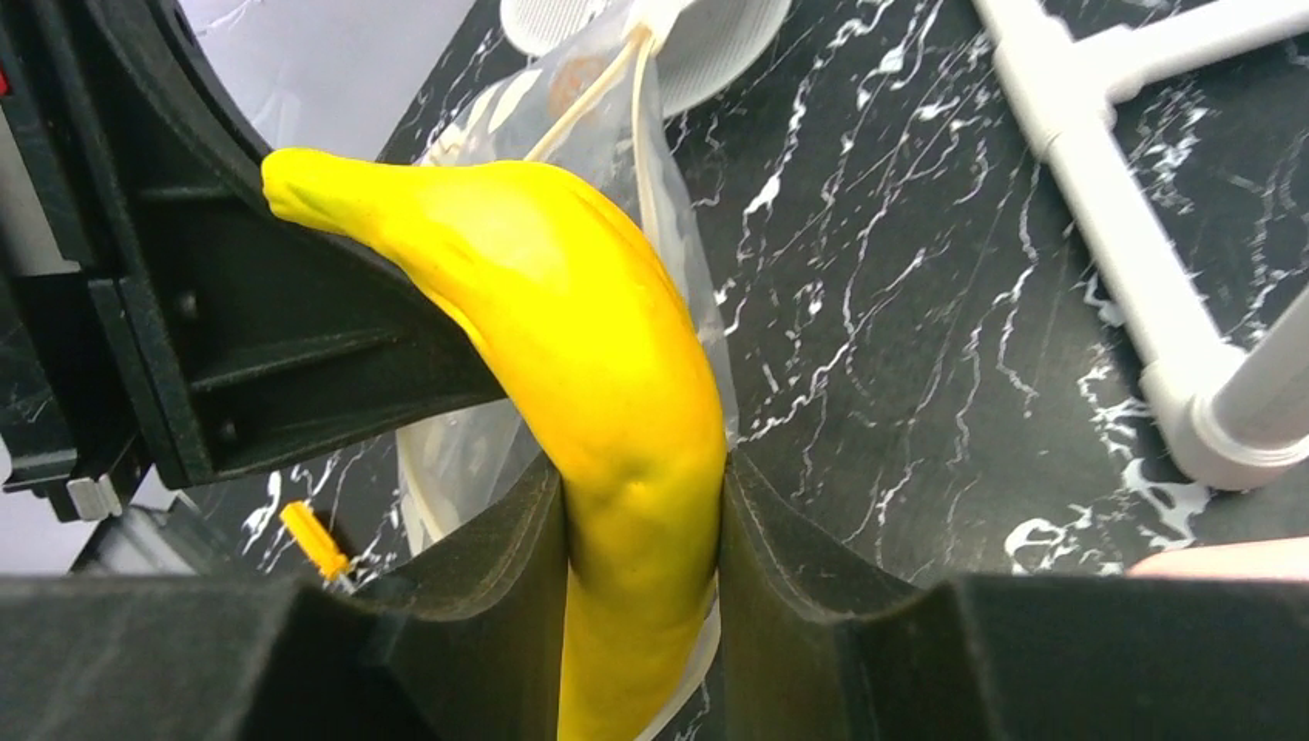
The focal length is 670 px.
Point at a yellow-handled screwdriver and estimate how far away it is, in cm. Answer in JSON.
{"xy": [311, 536], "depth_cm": 41.6}
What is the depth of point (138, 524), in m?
0.539
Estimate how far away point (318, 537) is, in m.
0.416
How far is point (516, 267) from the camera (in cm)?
10.6
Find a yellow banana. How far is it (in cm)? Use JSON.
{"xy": [516, 246], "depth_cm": 10.6}
